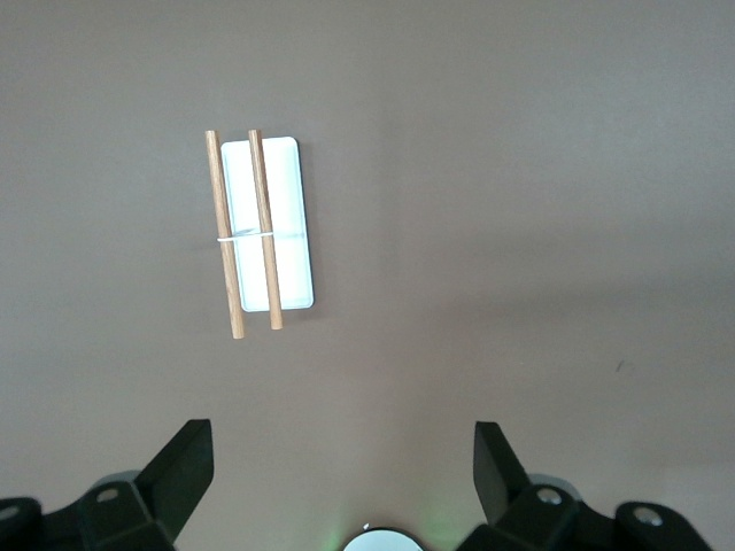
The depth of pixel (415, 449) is 69 cm.
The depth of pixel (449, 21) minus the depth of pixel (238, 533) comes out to -14 cm.
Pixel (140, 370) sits 68 cm from the camera.
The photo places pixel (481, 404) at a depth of 68 cm.
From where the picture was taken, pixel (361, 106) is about 61 cm away.
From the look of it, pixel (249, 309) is 64 cm from the camera.
